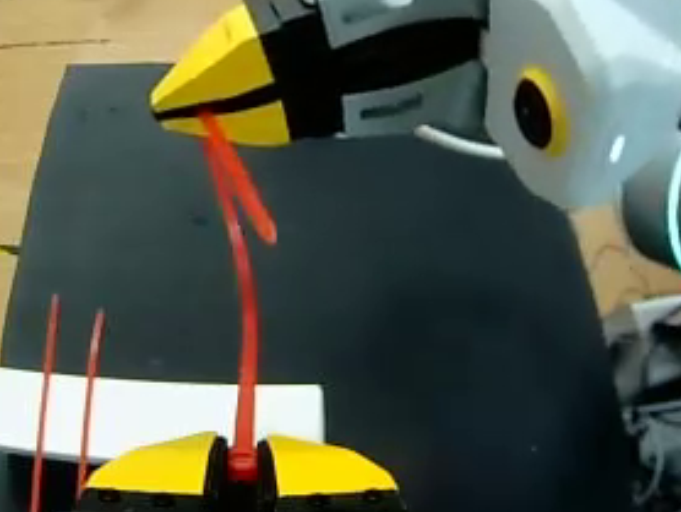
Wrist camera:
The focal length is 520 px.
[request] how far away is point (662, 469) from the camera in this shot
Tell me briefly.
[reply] Estimated at 109.5 cm.
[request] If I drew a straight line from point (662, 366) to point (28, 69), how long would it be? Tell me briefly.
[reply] Approximately 224.1 cm.
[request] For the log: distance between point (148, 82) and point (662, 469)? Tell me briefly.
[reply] About 145.6 cm apart.
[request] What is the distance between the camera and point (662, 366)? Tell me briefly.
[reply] 114.7 cm from the camera.
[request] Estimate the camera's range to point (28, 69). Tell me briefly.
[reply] Looks like 155.6 cm.
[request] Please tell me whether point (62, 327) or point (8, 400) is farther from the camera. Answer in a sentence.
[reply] Point (62, 327) is more distant.
